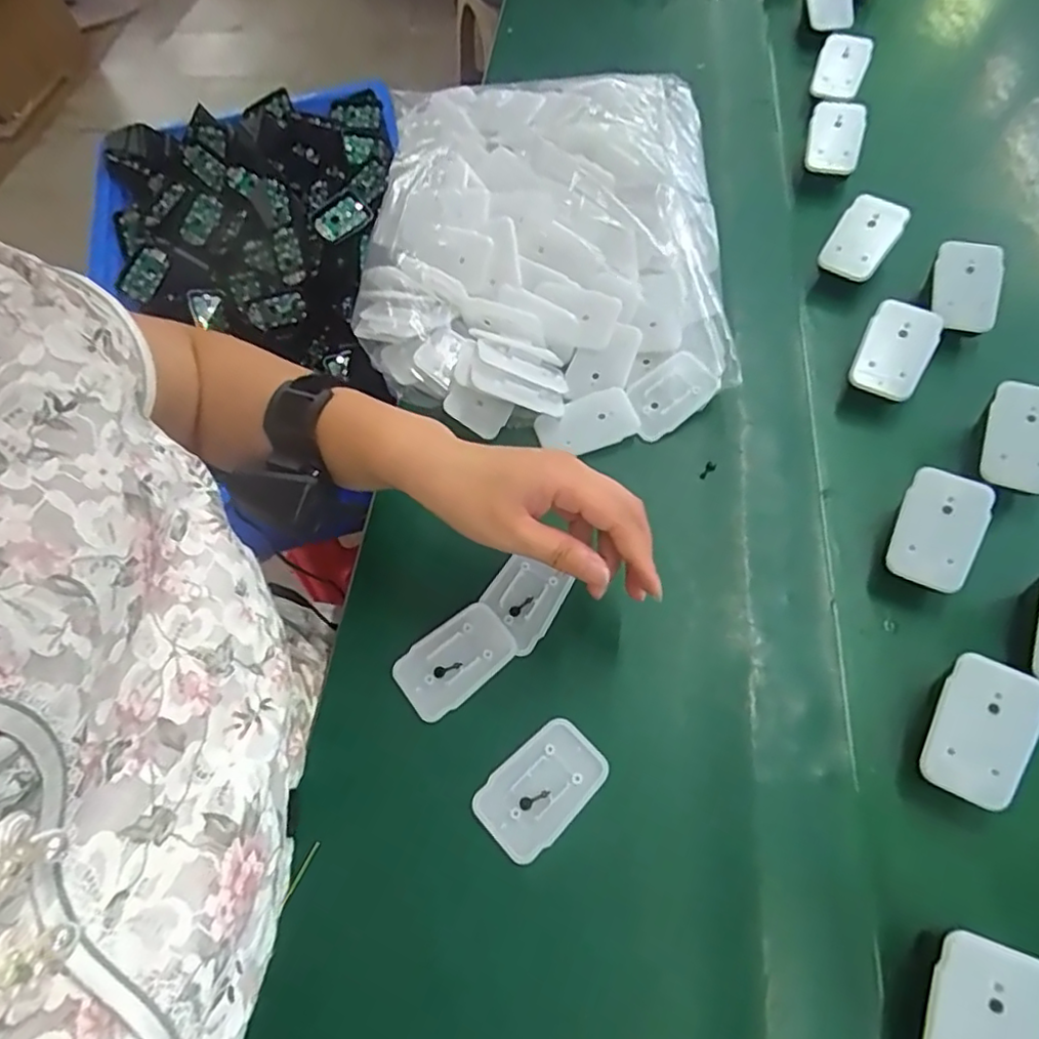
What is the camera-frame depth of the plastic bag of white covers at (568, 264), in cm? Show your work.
Edge pixels: (351, 321), (727, 321)
Actual size across the line of sight ~ 30.0 cm
Apparent size = 727 - 351 = 376 px
Focal length ~ 650 px
Depth = focal length * actual size / apparent size = 650 * 30.0 / 376 = 51.9 cm
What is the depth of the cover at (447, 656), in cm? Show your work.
Edge pixels: (406, 698), (505, 625)
Actual size across the line of sight ~ 7.3 cm
Apparent size = sqrt((505 - 406)**2 + (698 - 625)**2) = 123 px
Depth = focal length * actual size / apparent size = 650 * 7.3 / 123 = 38.6 cm
